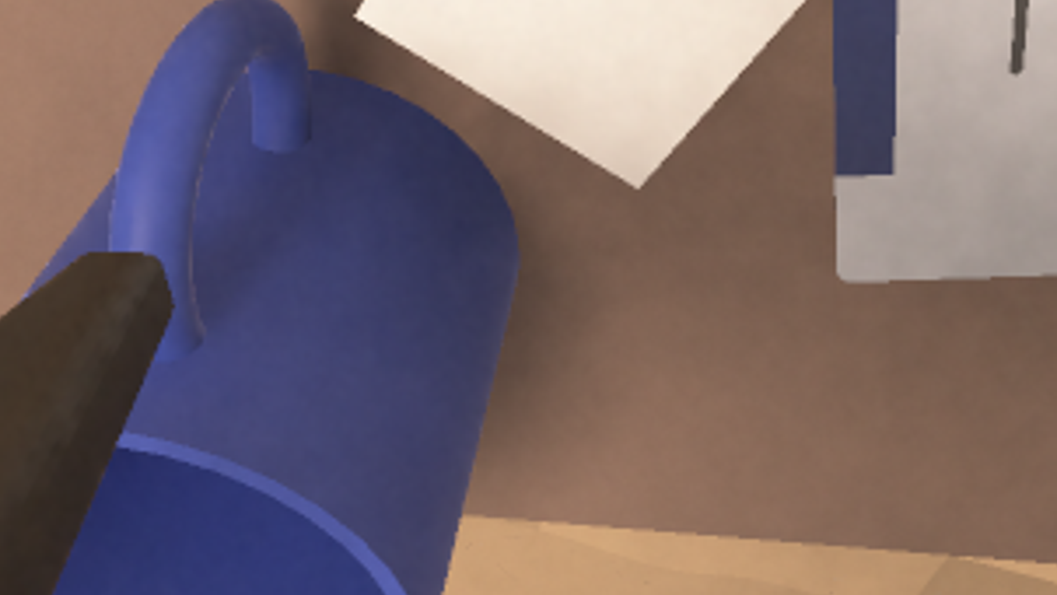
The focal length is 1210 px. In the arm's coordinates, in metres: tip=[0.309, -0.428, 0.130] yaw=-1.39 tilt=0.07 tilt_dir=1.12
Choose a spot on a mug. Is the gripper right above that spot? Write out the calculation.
Mug: pixel (281, 397)
Where the gripper would land: (741, 8)
Error right in the picture ≈ -0.060 m
Error up in the picture ≈ -0.048 m
Picture right, in the arm's axes = (cos(yaw), sin(yaw)) = (cos(-1.39), sin(-1.39)) = (0.180, -0.984)
Picture up, in the arm's axes = (-sin(yaw), cos(yaw)) = (0.984, 0.180)
Move = error right × picture right + error up × picture up = -0.060 × (0.180, -0.984) + (-0.048) × (0.984, 0.180) = (-0.058, 0.050) m
New position = tip + move = (0.309, -0.428) + (-0.058, 0.050) = (0.251, -0.378) m
Length of the move = √((-0.058)² + 0.050²) = 0.077 m
Lined up (within 0.02 m)? 0.077 ≥ 0.02, so no
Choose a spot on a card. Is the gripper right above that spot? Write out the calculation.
Card: pixel (992, 64)
Where the gripper would land: (741, 8)
Error right in the picture ≈ 0.047 m
Error up in the picture ≈ -0.033 m
Picture right, in the arm's axes = (cos(yaw), sin(yaw)) = (cos(-1.39), sin(-1.39)) = (0.180, -0.984)
Picture up, in the arm's axes = (-sin(yaw), cos(yaw)) = (0.984, 0.180)
Move = error right × picture right + error up × picture up = 0.047 × (0.180, -0.984) + (-0.033) × (0.984, 0.180) = (-0.024, -0.052) m
New position = tip + move = (0.309, -0.428) + (-0.024, -0.052) = (0.285, -0.480) m
Length of the move = √((-0.024)² + (-0.052)²) = 0.057 m
Lined up (within 0.02 m)? 0.057 ≥ 0.02, so no
